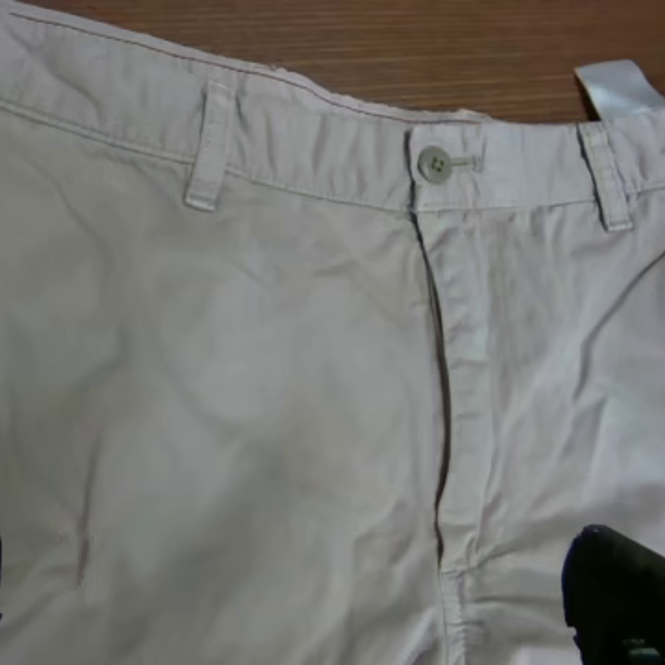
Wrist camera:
Can you tell me the distance from the gripper's fingers to the waistband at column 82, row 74 (metres)? Format: JSON
=> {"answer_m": 0.233}
Hey, is the hand aimed at the shorts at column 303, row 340 to within about 0.02 meters? Format: JSON
=> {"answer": false}
What forward distance along the gripper's axis separates the fingertips from the shorts (metres)? Format: JSON
=> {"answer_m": 0.157}
